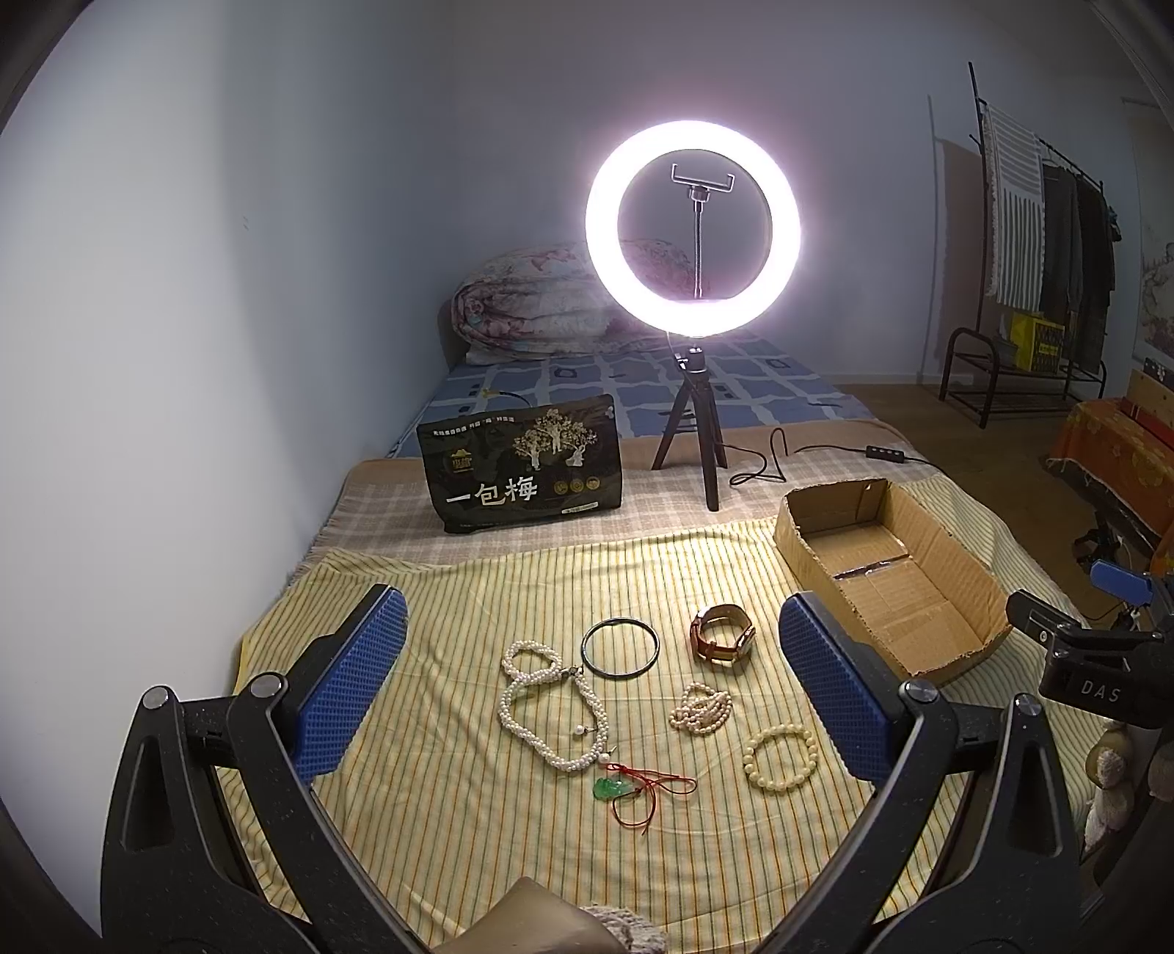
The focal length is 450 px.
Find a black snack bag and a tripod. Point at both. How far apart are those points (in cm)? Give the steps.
Black snack bag: at (525, 467), depth ≈ 54.3 cm
Tripod: at (696, 403), depth ≈ 56.4 cm
Offset in the image plane ≈ 22.8 cm
Depth offset = 56.4 - 54.3 = 2.1 cm
Distance = √(offset in the image plane² + depth offset²) = √(22.8² + 2.1²) = 22.9 cm
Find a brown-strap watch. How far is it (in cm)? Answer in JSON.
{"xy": [723, 635], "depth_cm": 38.3}
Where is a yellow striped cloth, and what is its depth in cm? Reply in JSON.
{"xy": [456, 808], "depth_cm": 24.9}
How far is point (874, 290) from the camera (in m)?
1.695
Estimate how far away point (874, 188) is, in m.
1.455
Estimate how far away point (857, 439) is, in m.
0.702
